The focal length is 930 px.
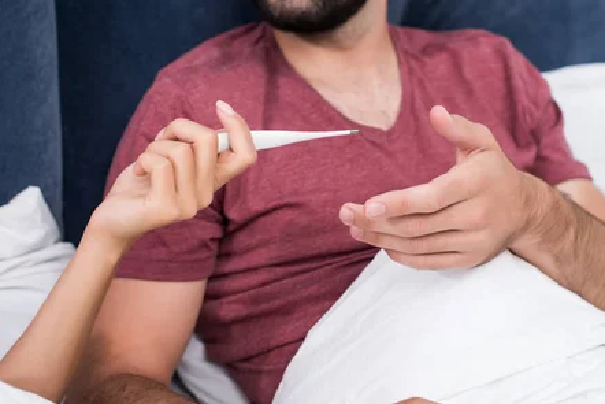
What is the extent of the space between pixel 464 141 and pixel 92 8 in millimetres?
691

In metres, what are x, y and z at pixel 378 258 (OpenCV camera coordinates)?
(0.09, 0.07, 1.14)

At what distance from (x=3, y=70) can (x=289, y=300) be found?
49cm

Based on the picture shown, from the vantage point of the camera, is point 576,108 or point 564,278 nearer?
point 564,278

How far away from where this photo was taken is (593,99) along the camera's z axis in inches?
64.3

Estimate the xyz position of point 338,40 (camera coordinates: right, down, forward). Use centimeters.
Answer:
(5, -24, 139)

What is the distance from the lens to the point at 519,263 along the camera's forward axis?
1.08 metres

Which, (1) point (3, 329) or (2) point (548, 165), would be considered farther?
(2) point (548, 165)

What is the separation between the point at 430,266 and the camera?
101 cm

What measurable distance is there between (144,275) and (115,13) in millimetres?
476

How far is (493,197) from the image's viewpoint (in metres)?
0.99

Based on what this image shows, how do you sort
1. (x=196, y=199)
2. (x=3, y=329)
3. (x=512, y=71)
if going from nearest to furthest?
(x=196, y=199)
(x=3, y=329)
(x=512, y=71)

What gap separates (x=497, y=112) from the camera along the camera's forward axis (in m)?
1.41

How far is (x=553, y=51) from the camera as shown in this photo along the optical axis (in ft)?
5.48

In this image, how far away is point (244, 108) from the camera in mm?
1253

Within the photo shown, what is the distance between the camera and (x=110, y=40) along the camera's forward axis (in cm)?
142

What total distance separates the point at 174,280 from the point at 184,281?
14 millimetres

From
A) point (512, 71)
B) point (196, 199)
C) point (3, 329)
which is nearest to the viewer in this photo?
point (196, 199)

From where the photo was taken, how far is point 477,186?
3.16ft

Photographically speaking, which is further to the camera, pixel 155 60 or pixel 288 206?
pixel 155 60

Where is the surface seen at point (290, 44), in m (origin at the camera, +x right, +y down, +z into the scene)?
(-0.02, -0.23, 1.38)

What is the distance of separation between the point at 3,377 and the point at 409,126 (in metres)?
0.66

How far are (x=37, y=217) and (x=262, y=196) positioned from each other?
0.32m
